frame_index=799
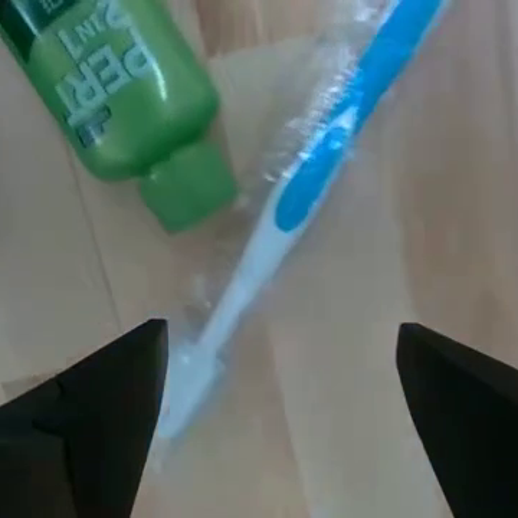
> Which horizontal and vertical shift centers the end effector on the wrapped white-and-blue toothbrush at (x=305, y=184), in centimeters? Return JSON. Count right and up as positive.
{"right_cm": 0.6, "up_cm": 3.2}
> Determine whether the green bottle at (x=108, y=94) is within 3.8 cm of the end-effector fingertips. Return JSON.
{"result": false}
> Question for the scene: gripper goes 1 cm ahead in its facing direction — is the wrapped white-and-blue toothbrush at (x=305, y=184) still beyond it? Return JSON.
{"result": true}
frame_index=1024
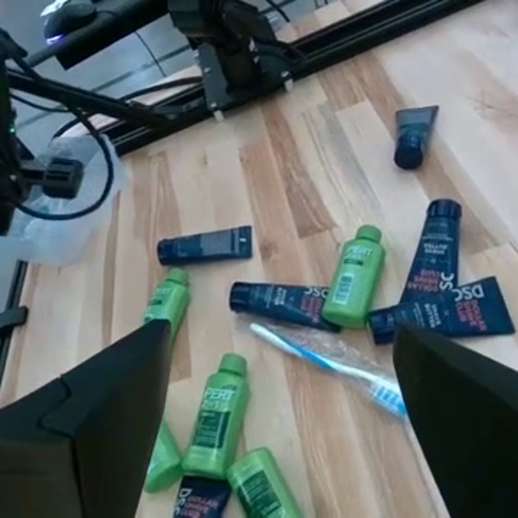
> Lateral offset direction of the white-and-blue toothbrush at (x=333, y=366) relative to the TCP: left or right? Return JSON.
{"result": "right"}
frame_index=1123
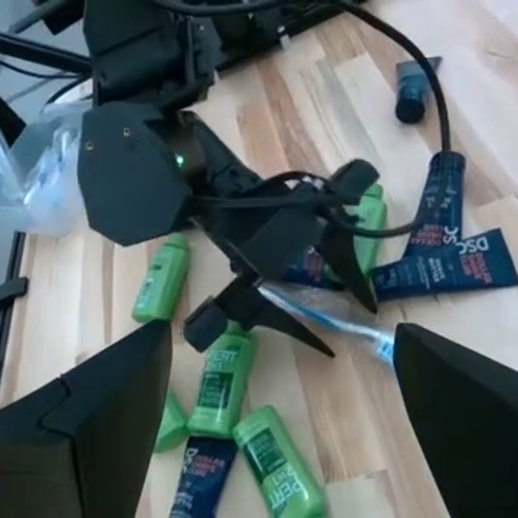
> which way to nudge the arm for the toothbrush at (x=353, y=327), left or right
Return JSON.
{"result": "right"}
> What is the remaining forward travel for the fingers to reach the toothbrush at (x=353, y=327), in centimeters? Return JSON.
{"result_cm": 23.5}
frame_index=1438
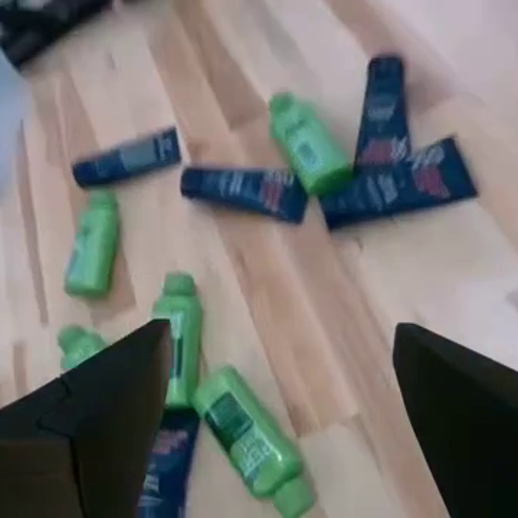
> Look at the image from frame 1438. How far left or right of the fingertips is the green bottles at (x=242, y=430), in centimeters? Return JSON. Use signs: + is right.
{"right_cm": -0.9}
